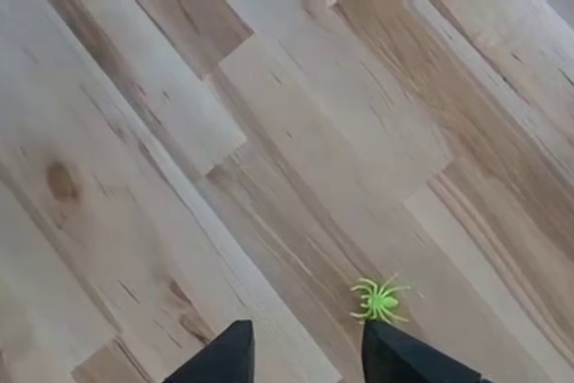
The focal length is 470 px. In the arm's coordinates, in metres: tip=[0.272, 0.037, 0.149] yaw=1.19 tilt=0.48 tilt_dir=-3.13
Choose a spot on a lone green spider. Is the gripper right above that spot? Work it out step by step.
Lone green spider: pixel (379, 300)
Where the gripper would land: (341, 315)
Gap right in the image ≈ 0.020 m
Gap up in the image ≈ 0.008 m
Image right, in the arm's axes = (cos(yaw), sin(yaw)) = (cos(1.19), sin(1.19)) = (0.372, 0.928)
Image up, in the arm's axes = (-sin(yaw), cos(yaw)) = (-0.928, 0.372)
Move = gap right * image right + gap up * image up = 0.020 * (0.372, 0.928) + 0.008 * (-0.928, 0.372) = (0.000, 0.022) m
New position = tip + move = (0.272, 0.037) + (0.000, 0.022) = (0.272, 0.059) m
Length of the move = sqrt(0.000^2 + 0.022^2) = 0.022 m
Lined up (within 0.02 m)? 0.022 >= 0.02, so no
